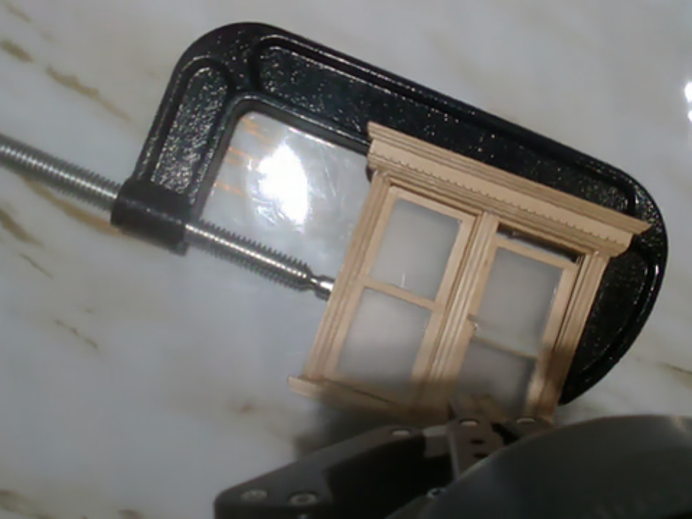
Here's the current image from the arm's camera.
Input: What's the depth to the spot at pixel [307, 327], in centimetres? Reply in plain English.
Output: Roughly 37.2 cm.
Input: Estimate depth: the spot at pixel [447, 304]. (Unit: centimetres) Reply in plain English.
Output: Somewhere near 35.4 cm.
Input: How far into the scene is the spot at pixel [335, 250], counting from the camera, in centimetres? Reply in plain English.
Output: The camera is 37.4 cm from the spot at pixel [335, 250].
